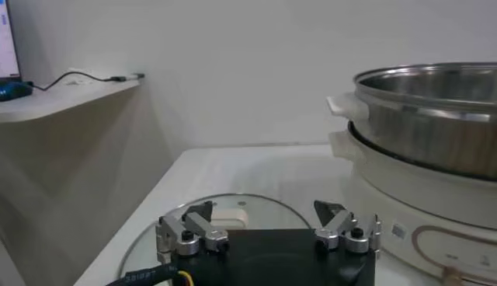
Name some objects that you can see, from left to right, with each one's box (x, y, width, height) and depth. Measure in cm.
1. white shelf: [0, 80, 140, 43], 45.7 cm
2. stainless steel steamer pot: [328, 62, 169, 119], 23.6 cm
3. white electric cooker: [330, 127, 167, 158], 27.7 cm

